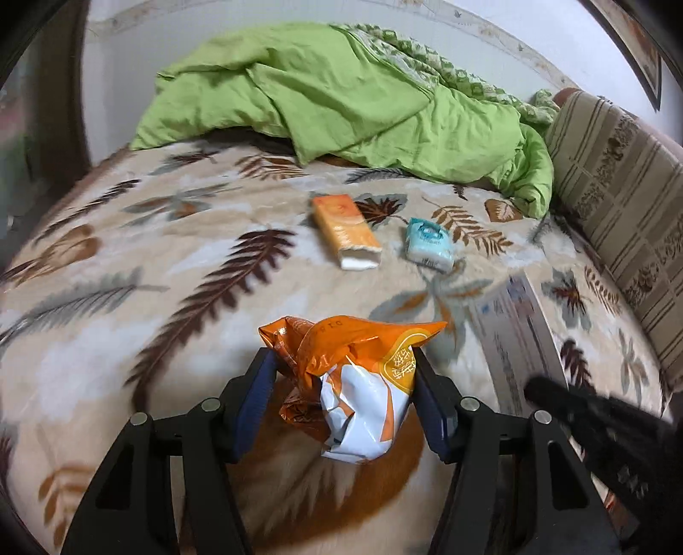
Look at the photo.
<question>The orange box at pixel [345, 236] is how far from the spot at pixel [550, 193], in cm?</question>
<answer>59.1 cm</answer>
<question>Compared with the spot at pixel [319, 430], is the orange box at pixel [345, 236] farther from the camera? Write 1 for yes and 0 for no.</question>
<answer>1</answer>
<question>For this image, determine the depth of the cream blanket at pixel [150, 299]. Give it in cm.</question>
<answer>18.5 cm</answer>
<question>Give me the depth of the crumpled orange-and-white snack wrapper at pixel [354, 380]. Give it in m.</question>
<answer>0.084 m</answer>
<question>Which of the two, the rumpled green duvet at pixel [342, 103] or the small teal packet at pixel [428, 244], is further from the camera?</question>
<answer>the rumpled green duvet</answer>
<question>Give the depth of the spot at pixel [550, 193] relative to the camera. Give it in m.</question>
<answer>0.471 m</answer>
